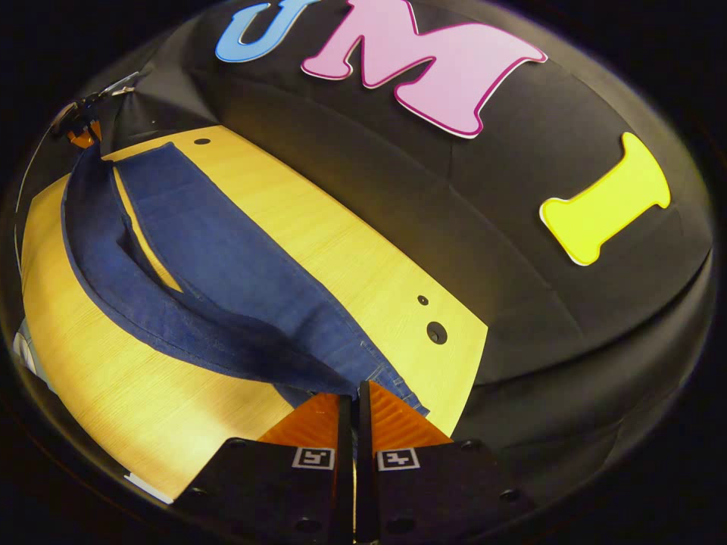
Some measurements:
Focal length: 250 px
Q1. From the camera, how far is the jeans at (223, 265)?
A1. 34.0 cm

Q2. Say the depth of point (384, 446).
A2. 7.0 cm

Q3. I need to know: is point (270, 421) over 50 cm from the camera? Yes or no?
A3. no

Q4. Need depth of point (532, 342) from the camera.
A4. 48.0 cm

